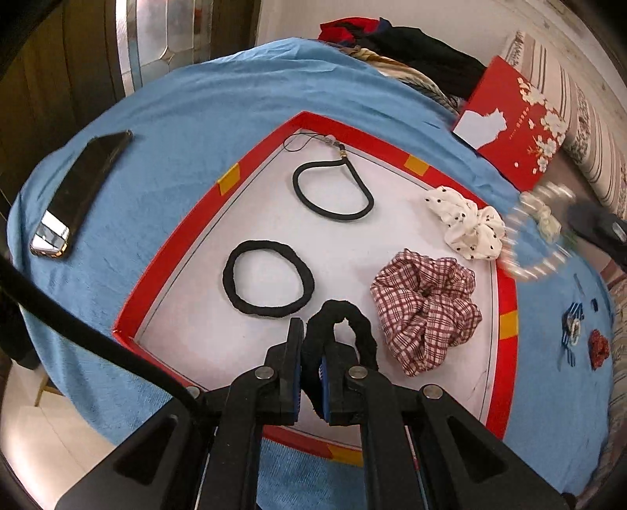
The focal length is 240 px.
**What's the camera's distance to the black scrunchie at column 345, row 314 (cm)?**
roughly 11.7cm

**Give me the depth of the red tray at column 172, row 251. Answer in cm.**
roughly 12.5cm

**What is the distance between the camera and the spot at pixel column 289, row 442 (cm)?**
roughly 8.6cm

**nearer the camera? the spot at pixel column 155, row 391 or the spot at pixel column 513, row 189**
the spot at pixel column 155, row 391

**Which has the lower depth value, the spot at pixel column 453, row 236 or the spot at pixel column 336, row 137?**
the spot at pixel column 453, row 236

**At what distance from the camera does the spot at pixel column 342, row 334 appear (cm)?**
roughly 13.6cm

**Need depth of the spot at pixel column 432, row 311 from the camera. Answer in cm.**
roughly 12.5cm

